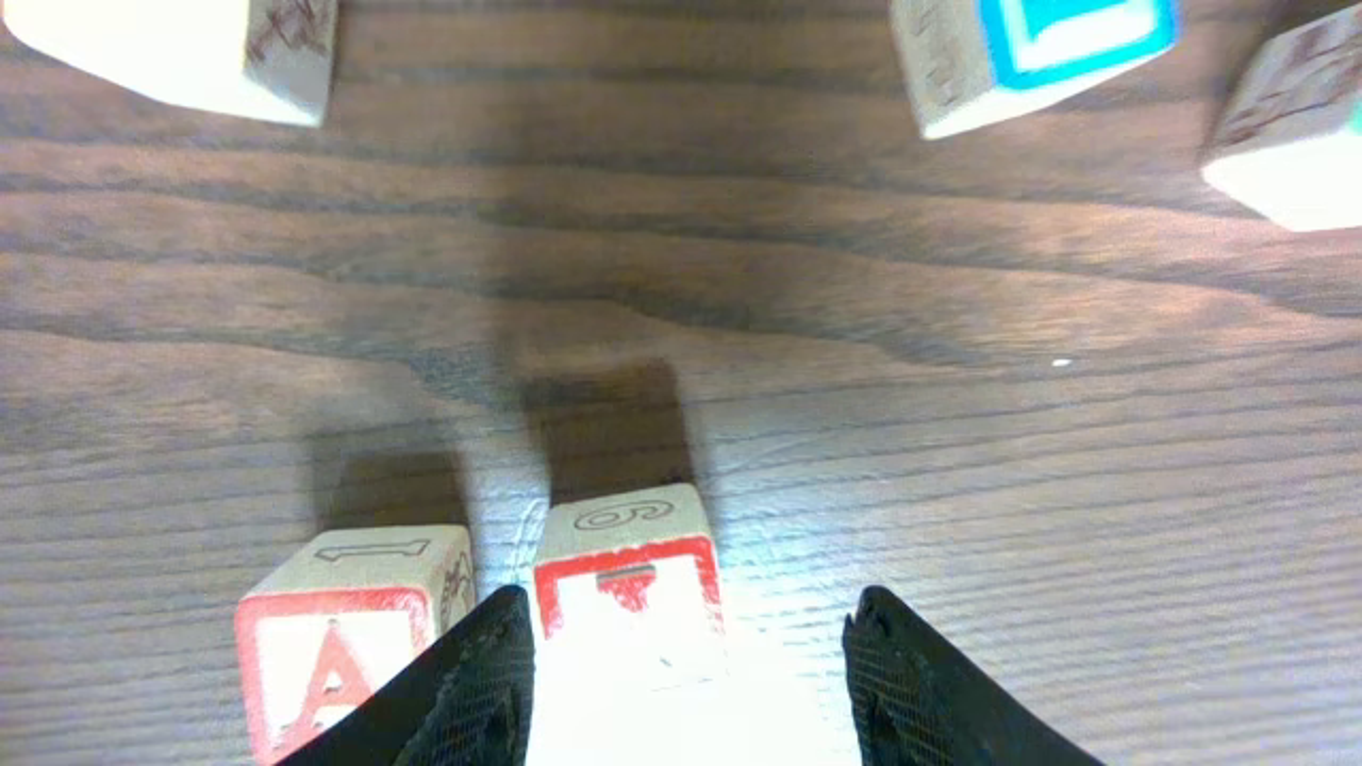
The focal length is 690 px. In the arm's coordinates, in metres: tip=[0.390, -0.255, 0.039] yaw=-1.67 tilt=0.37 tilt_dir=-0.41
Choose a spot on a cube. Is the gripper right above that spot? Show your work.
Cube: pixel (339, 652)
Going straight down, the gripper lands at: (668, 586)
Gap right in the image ≈ -0.051 m
Gap up in the image ≈ -0.009 m
Image right, in the arm's axes = (cos(yaw), sin(yaw)) = (cos(-1.67), sin(-1.67)) = (-0.099, -0.995)
Image up, in the arm's axes = (-sin(yaw), cos(yaw)) = (0.995, -0.099)
Move = gap right × image right + gap up × image up = -0.051 × (-0.099, -0.995) + (-0.009) × (0.995, -0.099) = (-0.004, 0.052) m
Target = tip + move = (0.390, -0.255) + (-0.004, 0.052) = (0.386, -0.203) m
Distance to move = √((-0.004)² + 0.052²) = 0.052 m
Lined up (within 0.02 m)? 0.052 ≥ 0.02, so no
